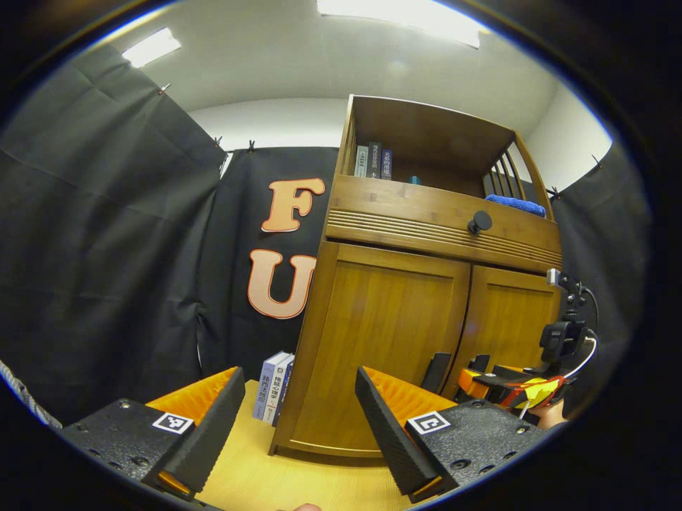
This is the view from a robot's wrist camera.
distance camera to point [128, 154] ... 43 centimeters
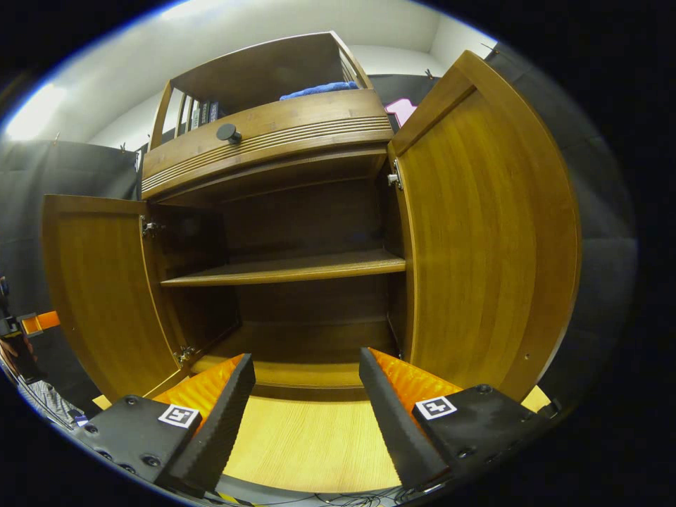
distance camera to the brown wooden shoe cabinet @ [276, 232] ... 69 centimeters
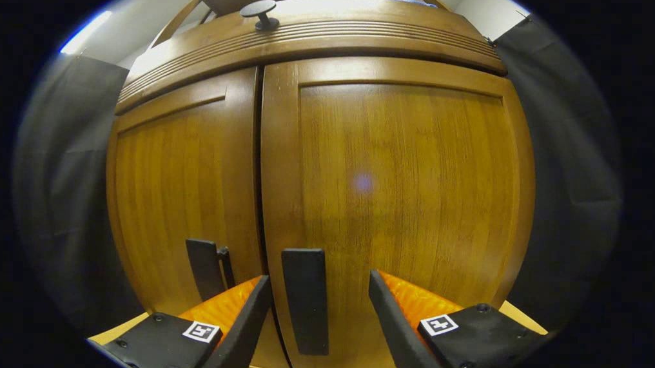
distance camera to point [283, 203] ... 16 centimeters
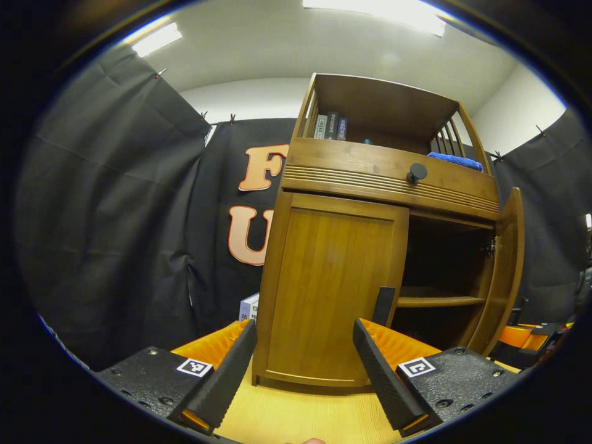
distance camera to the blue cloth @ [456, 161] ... 38 centimeters
